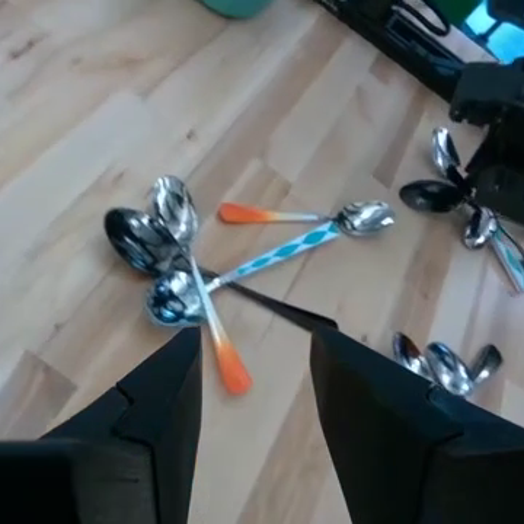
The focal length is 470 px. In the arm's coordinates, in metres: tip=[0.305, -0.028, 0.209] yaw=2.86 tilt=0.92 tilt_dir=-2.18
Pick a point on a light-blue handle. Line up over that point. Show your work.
Light-blue handle: pixel (323, 233)
Where the gripper would land: (95, 456)
Error right in the image ≈ 0.176 m
Error up in the image ≈ 0.191 m
Image right, in the arm's axes = (cos(yaw), sin(yaw)) = (cos(2.86), sin(2.86)) = (-0.961, 0.278)
Image up, in the arm's axes = (-sin(yaw), cos(yaw)) = (-0.278, -0.961)
Move = error right × image right + error up × image up = 0.176 × (-0.961, 0.278) + 0.191 × (-0.278, -0.961) = (-0.222, -0.135) m
New position = tip + move = (0.305, -0.028) + (-0.222, -0.135) = (0.083, -0.163) m
Distance to move = √((-0.222)² + (-0.135)²) = 0.260 m
Already lined up (within 0.02 m)? 0.260 ≥ 0.02, so no
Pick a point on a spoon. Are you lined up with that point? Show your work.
Spoon: pixel (363, 217)
Where the gripper would land: (95, 456)
Error right in the image ≈ 0.212 m
Error up in the image ≈ 0.210 m
Image right, in the arm's axes = (cos(yaw), sin(yaw)) = (cos(2.86), sin(2.86)) = (-0.961, 0.278)
Image up, in the arm's axes = (-sin(yaw), cos(yaw)) = (-0.278, -0.961)
Move = error right × image right + error up × image up = 0.212 × (-0.961, 0.278) + 0.210 × (-0.278, -0.961) = (-0.262, -0.143) m
New position = tip + move = (0.305, -0.028) + (-0.262, -0.143) = (0.043, -0.171) m
Distance to move = √((-0.262)² + (-0.143)²) = 0.298 m
Lined up (within 0.02 m)? 0.298 ≥ 0.02, so no
